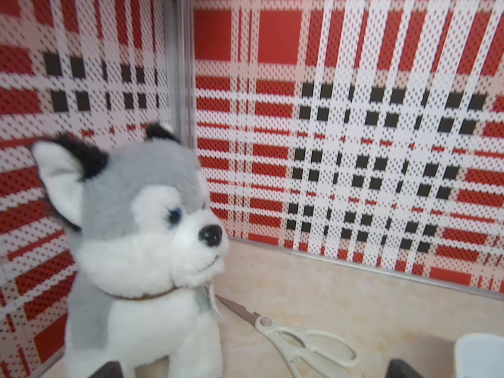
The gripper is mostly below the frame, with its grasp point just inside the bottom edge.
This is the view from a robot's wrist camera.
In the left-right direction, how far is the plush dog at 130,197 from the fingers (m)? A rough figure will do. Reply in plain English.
The lateral shift required before the jaws line up with the plush dog at 130,197 is 0.08 m to the left.
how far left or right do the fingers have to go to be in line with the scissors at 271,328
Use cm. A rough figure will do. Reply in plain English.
I need to move sideways to line up with the scissors at 271,328, and the move is 2 cm to the right.
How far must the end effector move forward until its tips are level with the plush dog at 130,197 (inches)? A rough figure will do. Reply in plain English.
To be level with the plush dog at 130,197, the gripper must still advance 4 in.
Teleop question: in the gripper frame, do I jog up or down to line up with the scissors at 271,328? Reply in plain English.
In the end effector's frame, pointing straight at the scissors at 271,328 requires the gripper to move down.
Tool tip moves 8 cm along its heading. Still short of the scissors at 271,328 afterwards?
yes
